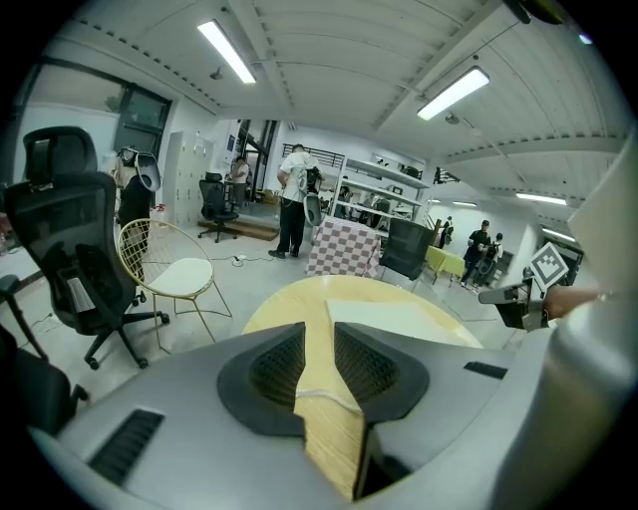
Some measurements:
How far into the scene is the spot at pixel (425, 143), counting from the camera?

approximately 268.1 cm

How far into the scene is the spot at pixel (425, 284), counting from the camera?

approximately 256.9 cm

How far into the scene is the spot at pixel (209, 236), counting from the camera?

approximately 239.4 cm

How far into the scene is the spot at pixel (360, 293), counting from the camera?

approximately 43.5 cm

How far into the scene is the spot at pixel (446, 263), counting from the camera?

approximately 239.4 cm

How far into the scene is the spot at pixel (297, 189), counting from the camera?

approximately 196.4 cm

